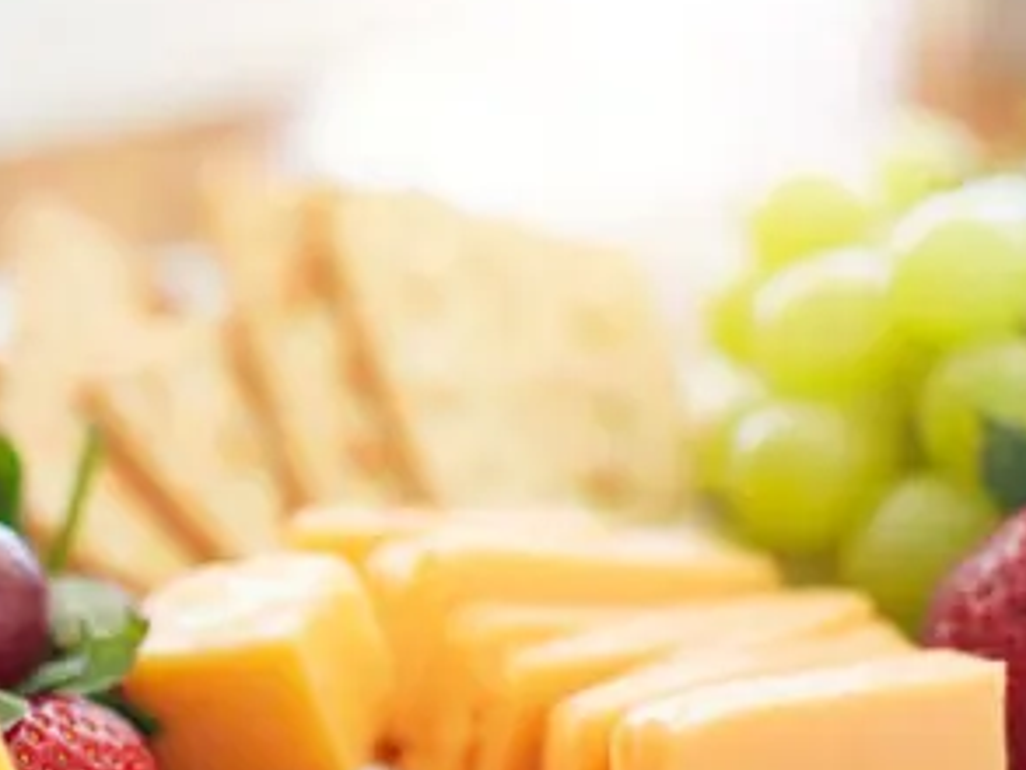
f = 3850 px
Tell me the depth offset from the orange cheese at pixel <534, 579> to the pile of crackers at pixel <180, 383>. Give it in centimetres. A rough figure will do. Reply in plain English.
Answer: In this image, the pile of crackers at pixel <180, 383> is behind the orange cheese at pixel <534, 579> by roughly 7 cm.
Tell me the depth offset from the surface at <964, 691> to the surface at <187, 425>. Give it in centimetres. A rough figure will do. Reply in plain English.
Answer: In this image, the surface at <187, 425> is behind the surface at <964, 691> by roughly 11 cm.
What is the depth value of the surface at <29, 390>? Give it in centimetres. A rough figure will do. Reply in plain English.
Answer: Measured from the camera, the surface at <29, 390> is 50 cm away.
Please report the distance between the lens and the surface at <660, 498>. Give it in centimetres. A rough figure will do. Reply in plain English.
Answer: Looking through the camera, the surface at <660, 498> is about 51 cm away.
